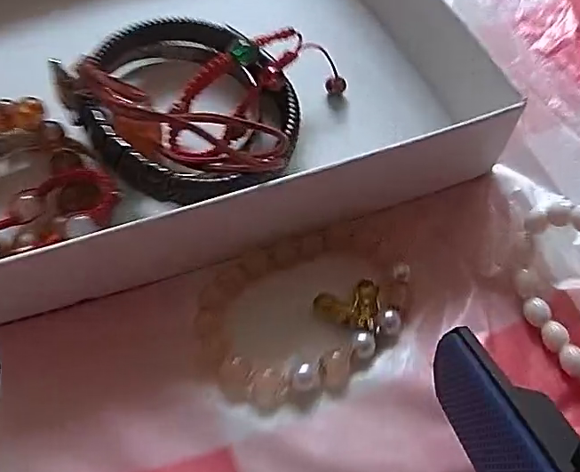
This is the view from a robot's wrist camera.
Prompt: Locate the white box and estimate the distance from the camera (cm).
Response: column 429, row 156, 15.3 centimeters

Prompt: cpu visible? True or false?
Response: false

